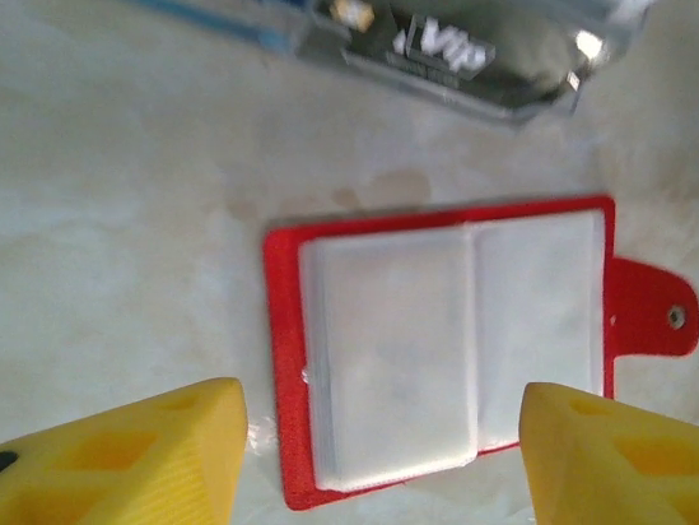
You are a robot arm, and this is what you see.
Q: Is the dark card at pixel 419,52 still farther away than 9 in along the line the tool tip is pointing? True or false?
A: false
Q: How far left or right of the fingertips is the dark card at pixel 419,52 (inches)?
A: right by 0.5 in
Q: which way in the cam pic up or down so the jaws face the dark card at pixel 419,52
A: up
